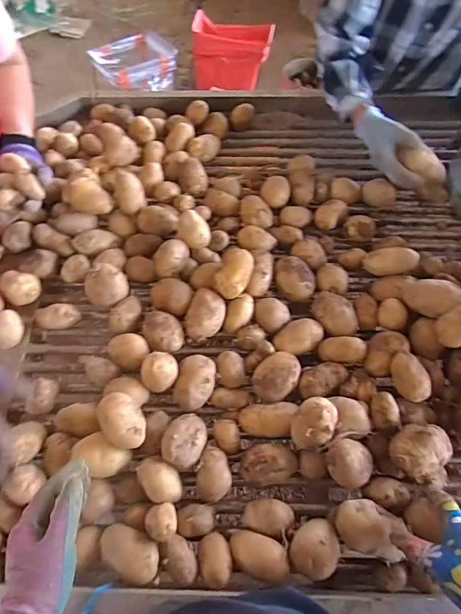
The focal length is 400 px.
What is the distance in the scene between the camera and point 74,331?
2.318ft

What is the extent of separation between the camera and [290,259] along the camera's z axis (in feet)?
2.378

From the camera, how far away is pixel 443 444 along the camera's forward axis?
0.557 m

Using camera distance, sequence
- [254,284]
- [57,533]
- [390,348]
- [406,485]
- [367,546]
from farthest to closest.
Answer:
1. [254,284]
2. [390,348]
3. [406,485]
4. [367,546]
5. [57,533]

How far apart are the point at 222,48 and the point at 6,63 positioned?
3.679 ft

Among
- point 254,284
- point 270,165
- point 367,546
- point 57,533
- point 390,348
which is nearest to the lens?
point 57,533

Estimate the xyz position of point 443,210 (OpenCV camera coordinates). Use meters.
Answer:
(0.448, -0.204, 0.847)

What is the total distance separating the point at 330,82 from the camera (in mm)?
820

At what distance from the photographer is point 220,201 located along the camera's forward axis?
2.626 feet

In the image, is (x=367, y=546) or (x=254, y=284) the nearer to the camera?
(x=367, y=546)

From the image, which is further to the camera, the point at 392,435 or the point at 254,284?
the point at 254,284

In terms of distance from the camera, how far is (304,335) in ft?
2.140

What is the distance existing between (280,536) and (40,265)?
57.8cm

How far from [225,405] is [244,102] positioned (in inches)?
28.61

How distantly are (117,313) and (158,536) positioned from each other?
0.332 metres

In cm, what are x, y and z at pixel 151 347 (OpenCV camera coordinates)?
(-12.5, 6.3, 63.2)

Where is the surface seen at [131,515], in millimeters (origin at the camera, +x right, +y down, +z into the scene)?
(-132, 274, 537)

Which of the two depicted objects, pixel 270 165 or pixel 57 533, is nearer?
pixel 57 533

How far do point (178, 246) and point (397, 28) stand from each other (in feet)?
2.164

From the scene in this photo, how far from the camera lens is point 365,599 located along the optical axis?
0.482 m

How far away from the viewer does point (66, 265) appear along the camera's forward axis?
71.5 centimetres

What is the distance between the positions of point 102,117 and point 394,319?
78.3 cm

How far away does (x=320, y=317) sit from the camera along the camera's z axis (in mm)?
677
